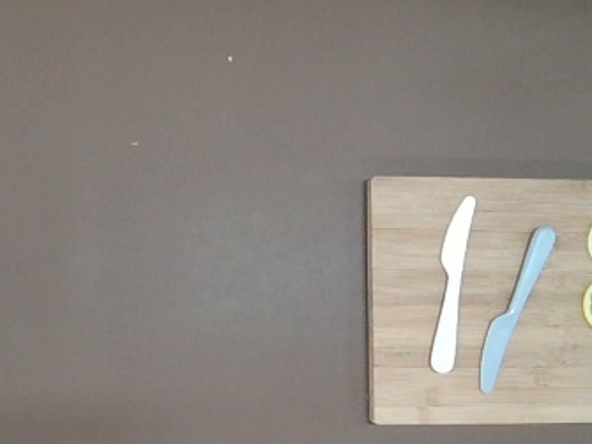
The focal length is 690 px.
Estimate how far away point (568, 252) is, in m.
0.673
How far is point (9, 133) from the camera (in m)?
0.657
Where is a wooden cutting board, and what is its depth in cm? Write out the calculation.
Position in the image: (566, 374)
Endpoints: (533, 181), (533, 421)
Span in the image = 421 - 181 = 240 px
Real span ≈ 23.6 cm
Distance = focal length × real span / span in the image = 690 × 23.6 / 240 = 67.9 cm
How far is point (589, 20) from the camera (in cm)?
70.4
